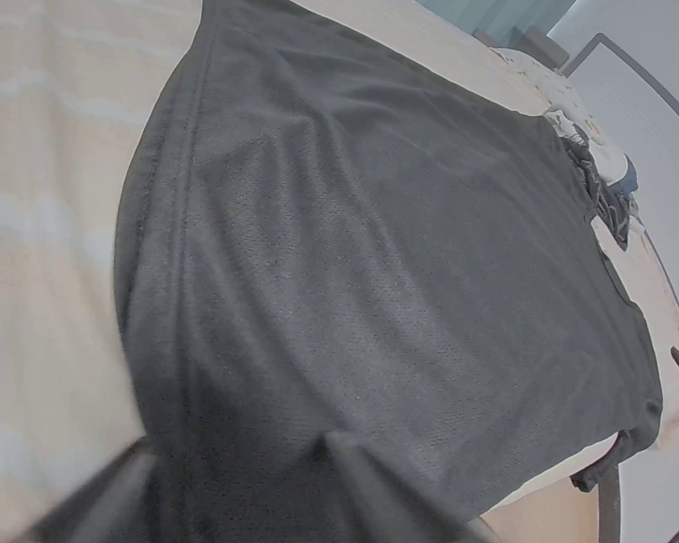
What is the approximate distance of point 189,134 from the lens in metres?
0.130

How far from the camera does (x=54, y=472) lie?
57 mm

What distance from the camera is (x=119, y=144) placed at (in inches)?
4.42

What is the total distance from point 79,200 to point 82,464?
90mm

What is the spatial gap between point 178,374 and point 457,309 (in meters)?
0.138

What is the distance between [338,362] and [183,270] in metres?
0.065

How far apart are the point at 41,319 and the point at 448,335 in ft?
0.542

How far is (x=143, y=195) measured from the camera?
0.104m

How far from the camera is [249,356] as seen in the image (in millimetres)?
101

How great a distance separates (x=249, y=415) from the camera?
0.095 metres

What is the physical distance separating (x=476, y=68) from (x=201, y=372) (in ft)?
2.844

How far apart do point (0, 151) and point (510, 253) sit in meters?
0.303

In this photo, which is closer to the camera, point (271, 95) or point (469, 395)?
point (469, 395)

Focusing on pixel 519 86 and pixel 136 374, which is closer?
pixel 136 374

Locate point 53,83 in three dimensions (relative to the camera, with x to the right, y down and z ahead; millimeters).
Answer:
(-133, -97, 104)

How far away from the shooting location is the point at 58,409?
63 mm

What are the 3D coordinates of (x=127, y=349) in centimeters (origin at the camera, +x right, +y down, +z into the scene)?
(-6.2, 2.4, 8.1)

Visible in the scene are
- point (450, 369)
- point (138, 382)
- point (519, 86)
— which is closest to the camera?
point (138, 382)

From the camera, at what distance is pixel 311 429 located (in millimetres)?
102

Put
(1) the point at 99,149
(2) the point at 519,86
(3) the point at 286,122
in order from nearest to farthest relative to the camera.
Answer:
(1) the point at 99,149, (3) the point at 286,122, (2) the point at 519,86

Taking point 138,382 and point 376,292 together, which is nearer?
point 138,382

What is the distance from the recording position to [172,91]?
0.462 ft

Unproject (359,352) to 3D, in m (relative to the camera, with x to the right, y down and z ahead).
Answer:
(0.008, 0.031, 0.126)
